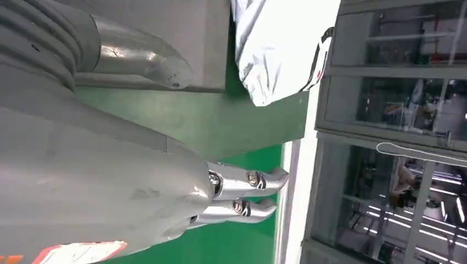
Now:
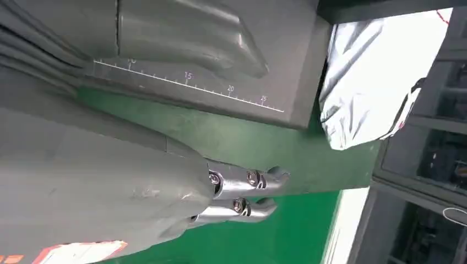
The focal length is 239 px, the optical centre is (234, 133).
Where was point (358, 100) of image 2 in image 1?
[270, 55]
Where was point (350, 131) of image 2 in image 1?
[268, 86]
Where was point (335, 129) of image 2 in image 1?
[254, 86]
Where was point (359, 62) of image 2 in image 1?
[263, 16]
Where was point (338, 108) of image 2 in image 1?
[253, 65]
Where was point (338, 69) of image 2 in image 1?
[245, 25]
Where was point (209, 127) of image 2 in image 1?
[115, 103]
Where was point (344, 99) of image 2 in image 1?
[257, 56]
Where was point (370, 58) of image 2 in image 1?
[272, 11]
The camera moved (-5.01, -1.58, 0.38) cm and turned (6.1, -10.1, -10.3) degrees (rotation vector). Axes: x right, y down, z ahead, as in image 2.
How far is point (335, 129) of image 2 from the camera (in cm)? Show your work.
In image 1: (254, 86)
Lens distortion: small
Without the rotation = (254, 86) rotated by (-6.1, 10.1, 10.3) degrees = (303, 119)
Disparity in x = 303 − 335 = -32 px
Pixels from centre = 303 − 234 = 69 px
Depth = (focal length × move right − pixels from centre × move ahead) ÷ disparity = (239 × (-5.01) − 69 × 0.38) ÷ (-32) = (-1197.39 − 26.22) ÷ (-32) = -1223.61 ÷ (-32) = 38.2 cm
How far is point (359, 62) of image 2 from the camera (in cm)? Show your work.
In image 1: (263, 16)
Lens distortion: small
Without the rotation = (263, 16) rotated by (-6.1, 10.1, 10.3) degrees = (323, 52)
Disparity in x = 323 − 359 = -36 px
Pixels from centre = 323 − 234 = 89 px
Depth = (focal length × move right − pixels from centre × move ahead) ÷ disparity = (239 × (-5.01) − 89 × 0.38) ÷ (-36) = (-1197.39 − 33.82) ÷ (-36) = -1231.21 ÷ (-36) = 34.2 cm
